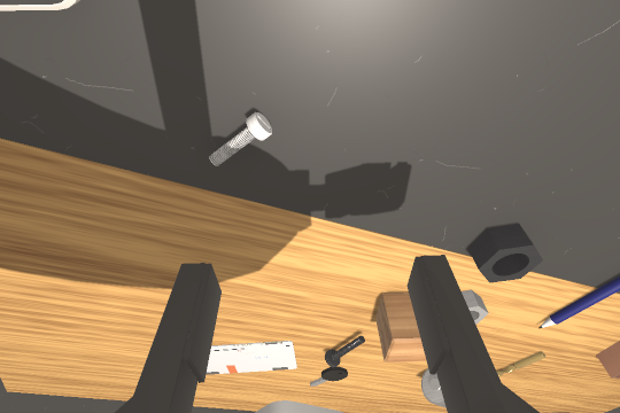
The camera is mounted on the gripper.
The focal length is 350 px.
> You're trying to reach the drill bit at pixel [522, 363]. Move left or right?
Right.
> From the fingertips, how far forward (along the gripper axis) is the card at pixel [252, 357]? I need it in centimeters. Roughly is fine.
About 5 centimeters.
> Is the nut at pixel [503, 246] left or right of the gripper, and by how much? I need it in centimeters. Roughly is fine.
11 centimeters right.
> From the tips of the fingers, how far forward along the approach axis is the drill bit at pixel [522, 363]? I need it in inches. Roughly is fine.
About 2 inches.
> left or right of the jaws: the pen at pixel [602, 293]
Right.
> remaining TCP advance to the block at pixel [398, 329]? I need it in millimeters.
About 29 millimeters.
